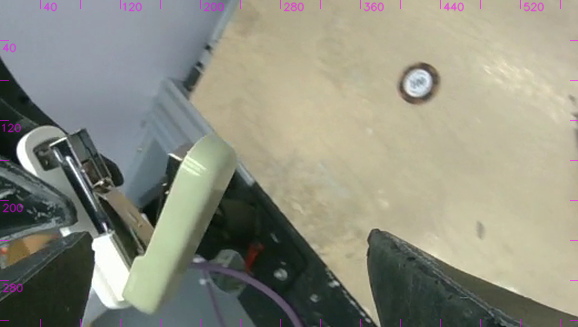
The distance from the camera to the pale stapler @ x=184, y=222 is 205 mm.
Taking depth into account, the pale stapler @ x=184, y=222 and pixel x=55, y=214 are 68 mm apart.
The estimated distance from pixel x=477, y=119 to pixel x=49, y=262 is 411 mm.
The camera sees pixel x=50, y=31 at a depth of 601 mm.
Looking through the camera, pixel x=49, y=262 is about 106 mm away.
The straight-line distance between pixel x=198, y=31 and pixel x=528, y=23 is 466 mm.
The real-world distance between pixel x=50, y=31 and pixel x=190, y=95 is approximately 221 mm.
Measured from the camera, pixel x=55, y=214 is 219 mm away.
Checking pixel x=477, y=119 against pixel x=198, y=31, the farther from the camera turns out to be pixel x=198, y=31.
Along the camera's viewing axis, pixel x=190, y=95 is 738 mm out.
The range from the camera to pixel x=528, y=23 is 428 mm.
